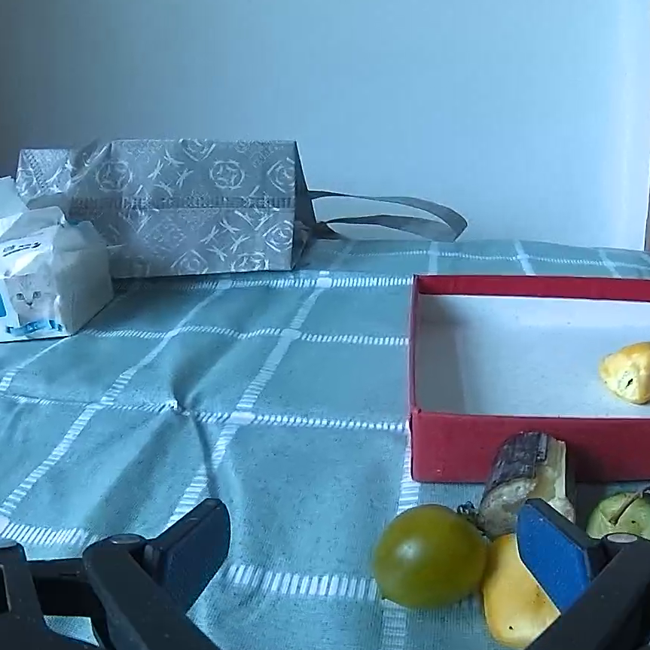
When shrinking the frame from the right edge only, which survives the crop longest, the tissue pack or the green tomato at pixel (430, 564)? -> the tissue pack
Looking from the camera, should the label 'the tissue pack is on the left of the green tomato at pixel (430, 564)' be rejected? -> no
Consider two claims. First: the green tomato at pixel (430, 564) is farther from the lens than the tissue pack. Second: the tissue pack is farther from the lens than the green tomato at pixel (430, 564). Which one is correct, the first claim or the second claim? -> the second claim
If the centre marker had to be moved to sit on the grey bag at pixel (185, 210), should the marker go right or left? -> left
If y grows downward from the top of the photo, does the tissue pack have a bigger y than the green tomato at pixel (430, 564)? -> no
